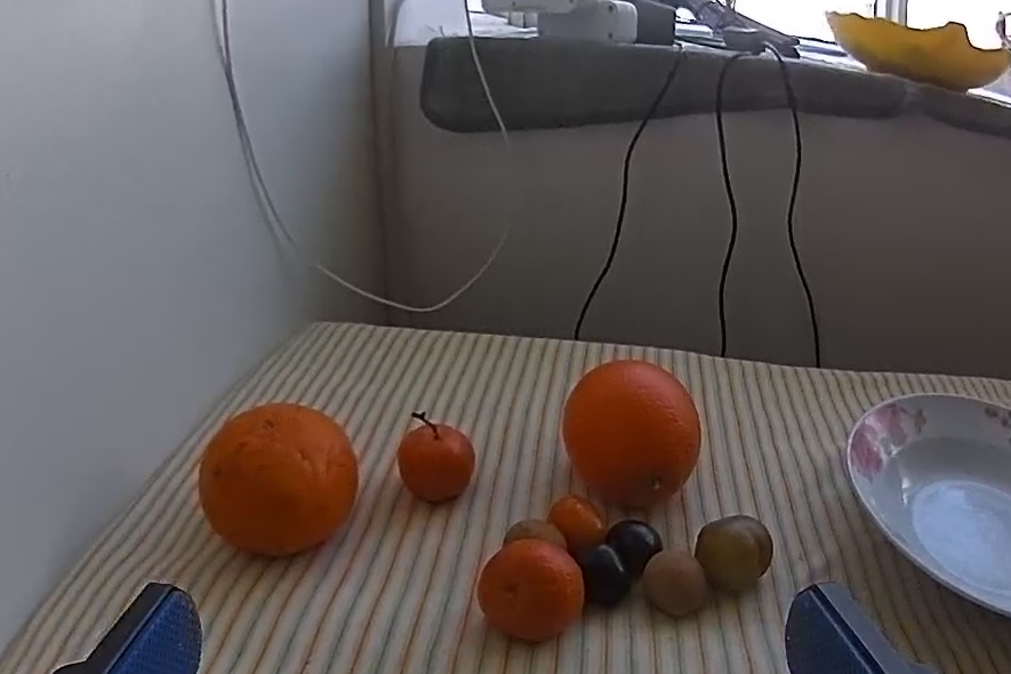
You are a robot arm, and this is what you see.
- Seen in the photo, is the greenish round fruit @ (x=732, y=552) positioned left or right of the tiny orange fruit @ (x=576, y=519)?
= right
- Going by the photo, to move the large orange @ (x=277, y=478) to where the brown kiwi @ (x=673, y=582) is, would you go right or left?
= right
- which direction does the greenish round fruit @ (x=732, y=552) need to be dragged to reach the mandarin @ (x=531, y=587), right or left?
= left
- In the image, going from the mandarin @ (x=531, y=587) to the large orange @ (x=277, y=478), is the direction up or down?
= up
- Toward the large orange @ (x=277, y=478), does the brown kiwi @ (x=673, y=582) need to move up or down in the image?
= up
